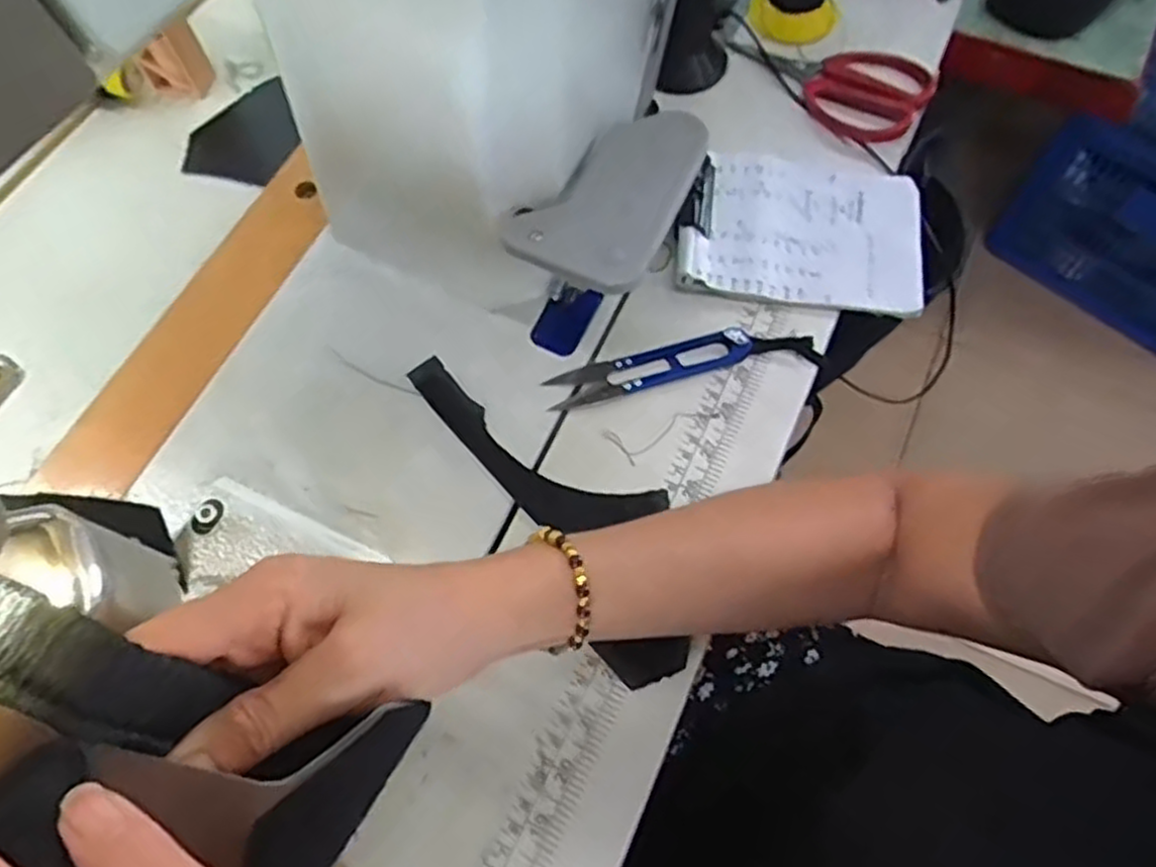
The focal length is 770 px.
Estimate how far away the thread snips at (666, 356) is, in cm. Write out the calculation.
Edges: (543, 386), (745, 331)
True size ≈ 11.9 cm
Size in the image = √((745 − 543)² + (386 − 331)²) = 209 px
Depth = focal length × true size ÷ size in the image = 770 × 11.9 ÷ 209 = 43.8 cm
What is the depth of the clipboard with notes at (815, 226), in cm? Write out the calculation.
Edges: (678, 221), (921, 251)
True size ≈ 14.9 cm
Size in the image = √((921 − 678)² + (251 − 221)²) = 245 px
Depth = focal length × true size ÷ size in the image = 770 × 14.9 ÷ 245 = 46.8 cm
